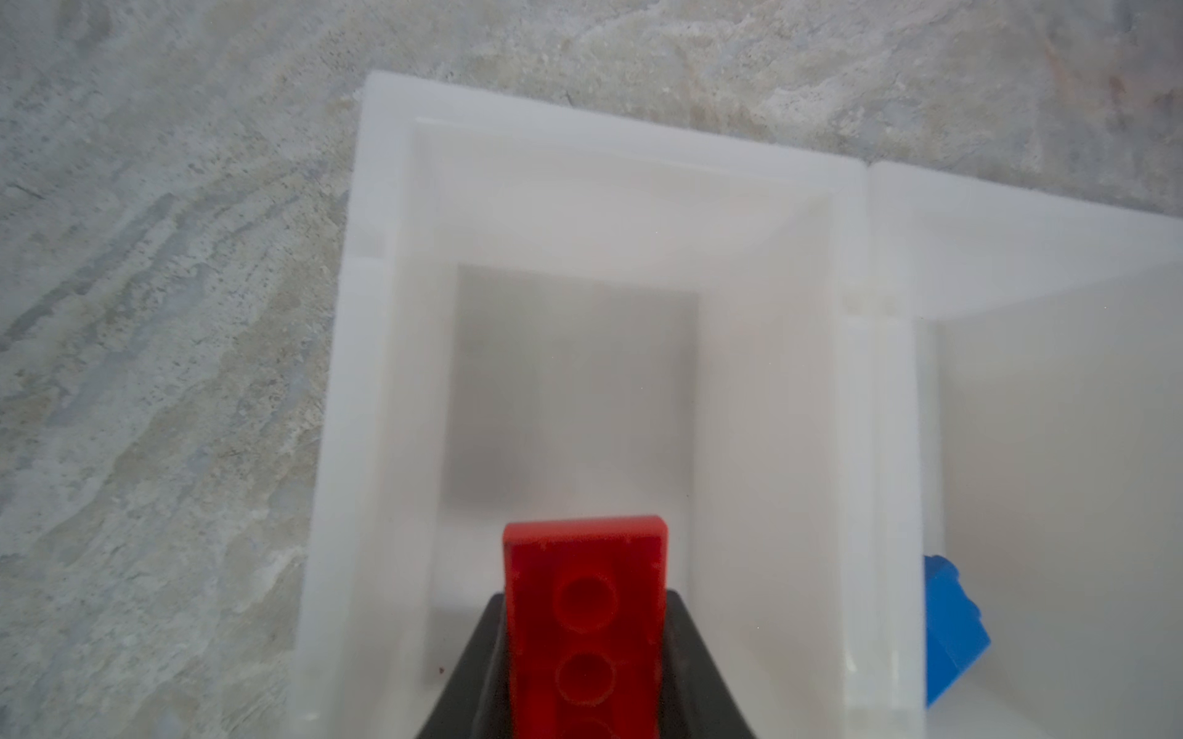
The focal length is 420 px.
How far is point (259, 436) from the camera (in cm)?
14.8
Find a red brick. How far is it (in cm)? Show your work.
Pixel: (583, 576)
Edges: (507, 627), (663, 627)
Apparent span = 663 − 507 = 156 px
Actual span ≈ 2.8 cm
Depth = focal length × actual span ÷ apparent span = 420 × 2.8 ÷ 156 = 7.5 cm
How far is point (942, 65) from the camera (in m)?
0.21
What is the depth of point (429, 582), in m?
0.15
